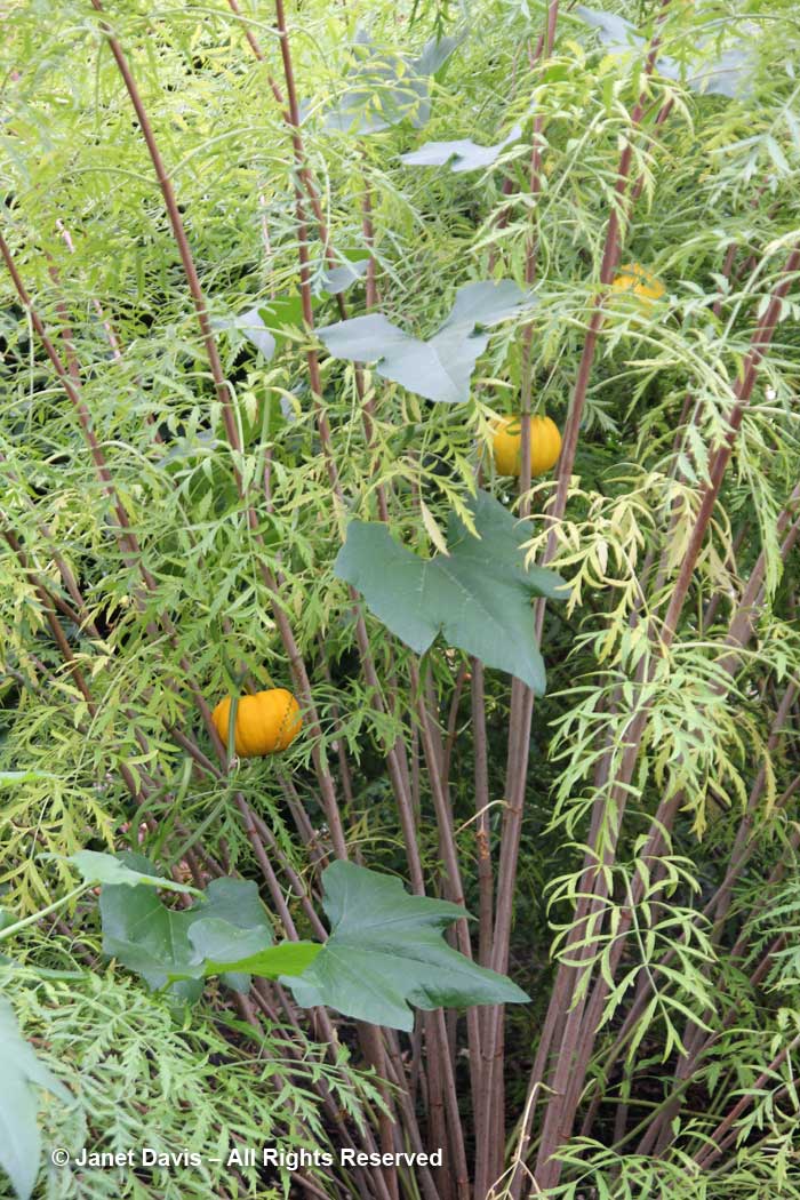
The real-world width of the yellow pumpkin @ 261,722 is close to 8 centimetres.
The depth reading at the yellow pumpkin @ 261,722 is 167 centimetres.
